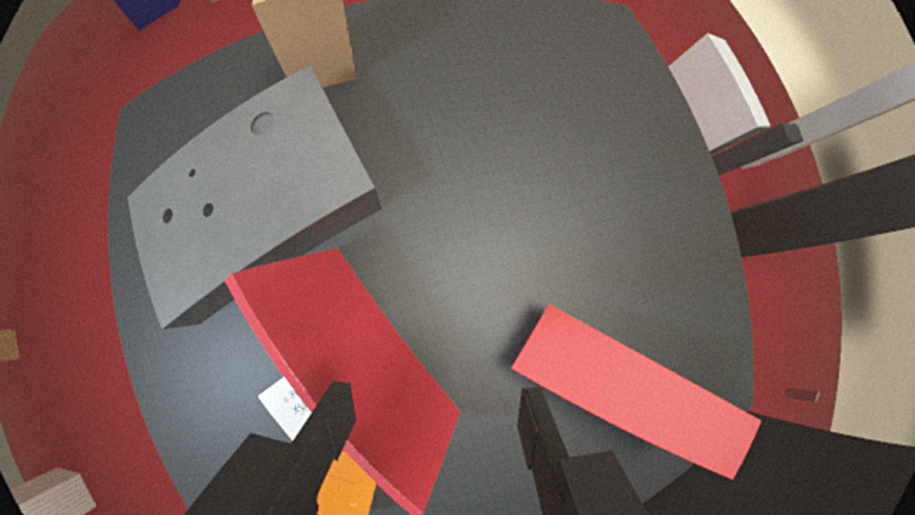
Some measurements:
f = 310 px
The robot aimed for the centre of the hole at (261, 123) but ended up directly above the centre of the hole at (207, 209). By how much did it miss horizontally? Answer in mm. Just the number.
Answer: 81
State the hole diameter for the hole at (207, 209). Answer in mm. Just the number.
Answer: 12
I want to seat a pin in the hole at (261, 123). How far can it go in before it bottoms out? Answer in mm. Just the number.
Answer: 5
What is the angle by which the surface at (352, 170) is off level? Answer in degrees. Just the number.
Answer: 0
